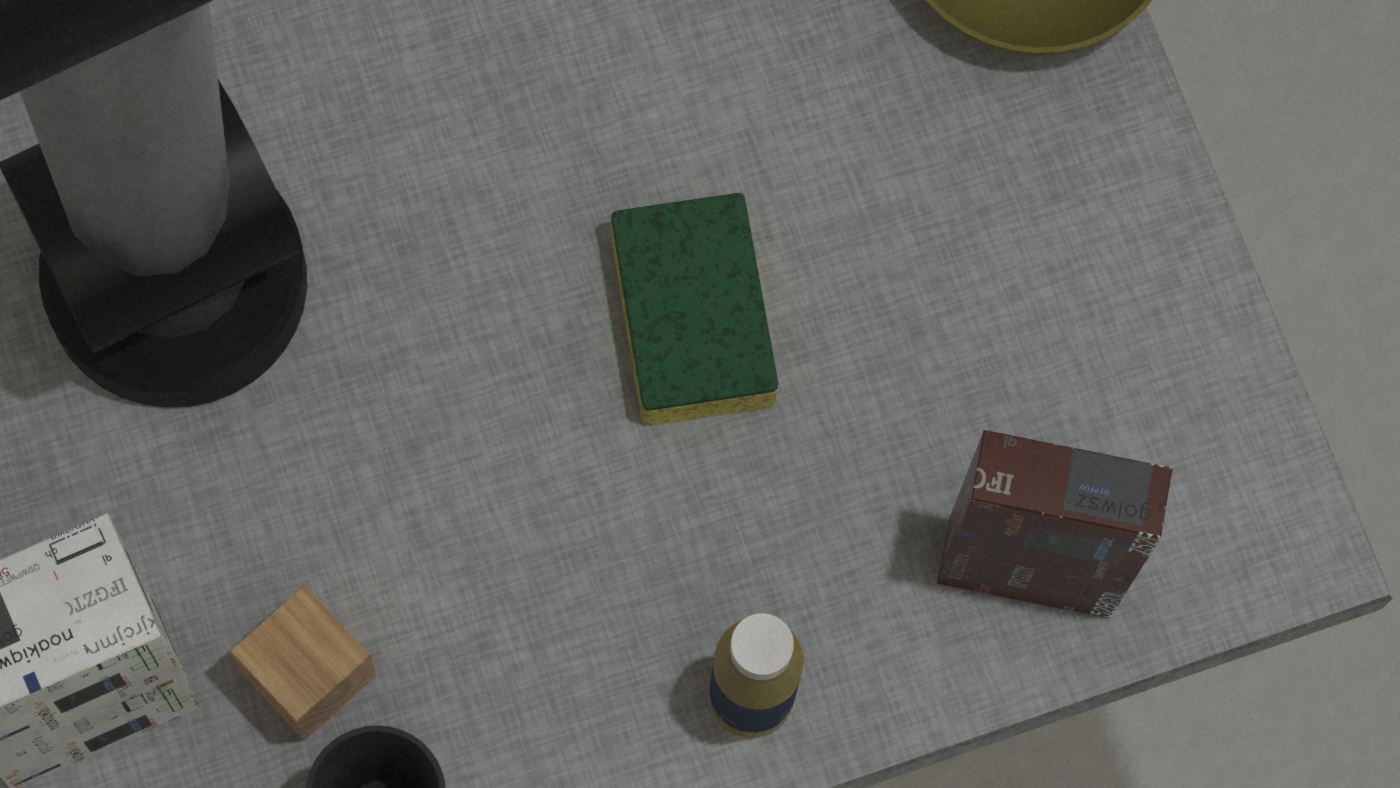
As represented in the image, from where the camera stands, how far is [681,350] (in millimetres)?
1773

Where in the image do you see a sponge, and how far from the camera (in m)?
(693,309), 1.780 m

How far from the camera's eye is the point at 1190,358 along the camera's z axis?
5.957 feet

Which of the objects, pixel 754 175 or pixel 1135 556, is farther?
pixel 754 175

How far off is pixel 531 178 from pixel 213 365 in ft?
0.665

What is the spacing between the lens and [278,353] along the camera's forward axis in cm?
179.1

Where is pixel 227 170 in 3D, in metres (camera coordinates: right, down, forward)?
(-0.224, -0.106, 1.621)

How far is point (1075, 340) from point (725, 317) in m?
0.191

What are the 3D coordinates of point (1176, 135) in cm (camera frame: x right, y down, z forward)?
(25.8, -14.0, 185.2)

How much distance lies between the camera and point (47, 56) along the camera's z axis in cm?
110.9

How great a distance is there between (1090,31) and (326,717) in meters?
0.549

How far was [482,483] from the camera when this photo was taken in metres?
1.785

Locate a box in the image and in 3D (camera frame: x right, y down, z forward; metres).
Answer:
(1053,524), at (0.168, 0.062, 1.626)

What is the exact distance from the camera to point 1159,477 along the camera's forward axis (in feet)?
5.312

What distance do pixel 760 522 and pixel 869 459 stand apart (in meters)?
0.067

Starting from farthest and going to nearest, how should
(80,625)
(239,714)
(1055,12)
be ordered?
(1055,12) > (239,714) > (80,625)

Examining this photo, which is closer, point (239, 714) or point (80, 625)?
point (80, 625)

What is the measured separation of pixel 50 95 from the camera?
4.187 feet

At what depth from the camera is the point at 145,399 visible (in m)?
1.777
